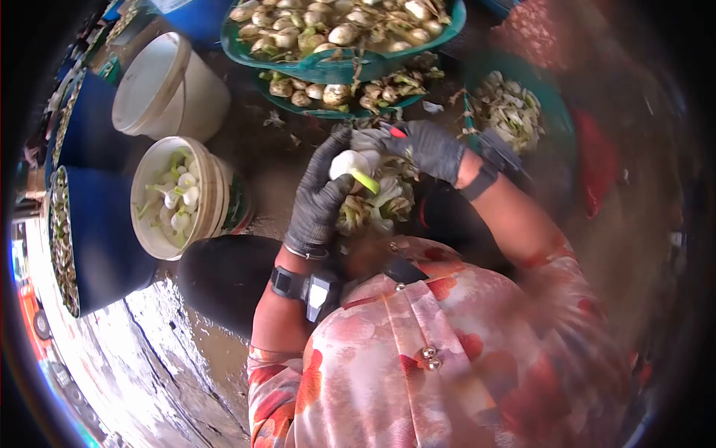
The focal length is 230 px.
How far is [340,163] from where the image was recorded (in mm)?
277

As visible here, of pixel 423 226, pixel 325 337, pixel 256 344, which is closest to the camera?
pixel 325 337

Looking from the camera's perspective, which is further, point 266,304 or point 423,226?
point 423,226

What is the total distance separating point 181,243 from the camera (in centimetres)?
44.9

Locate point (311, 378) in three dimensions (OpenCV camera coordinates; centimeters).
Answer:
(-4.7, 14.9, 18.9)

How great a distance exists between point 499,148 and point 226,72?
3.124 feet

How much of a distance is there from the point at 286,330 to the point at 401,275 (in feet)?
0.56

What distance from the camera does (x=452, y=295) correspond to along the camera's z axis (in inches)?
8.19

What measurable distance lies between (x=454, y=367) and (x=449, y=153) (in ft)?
0.76

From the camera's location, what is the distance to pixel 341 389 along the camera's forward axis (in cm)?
16.1

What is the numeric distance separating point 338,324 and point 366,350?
0.153ft

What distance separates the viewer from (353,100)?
0.51 metres

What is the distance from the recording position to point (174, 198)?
16.31 inches

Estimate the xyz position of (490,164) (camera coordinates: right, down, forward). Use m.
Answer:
(0.168, -0.082, 0.252)

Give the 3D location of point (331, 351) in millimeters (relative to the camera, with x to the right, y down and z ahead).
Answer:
(-27, 119, 198)

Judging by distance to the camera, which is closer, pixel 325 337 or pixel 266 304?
pixel 325 337

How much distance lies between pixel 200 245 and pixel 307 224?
21.6cm

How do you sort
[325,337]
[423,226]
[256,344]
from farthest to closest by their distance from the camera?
[423,226]
[256,344]
[325,337]

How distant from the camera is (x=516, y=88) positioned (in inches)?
22.91

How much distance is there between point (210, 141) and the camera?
0.68 m

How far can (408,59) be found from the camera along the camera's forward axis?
1.457ft

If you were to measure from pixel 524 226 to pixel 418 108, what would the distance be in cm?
61.4
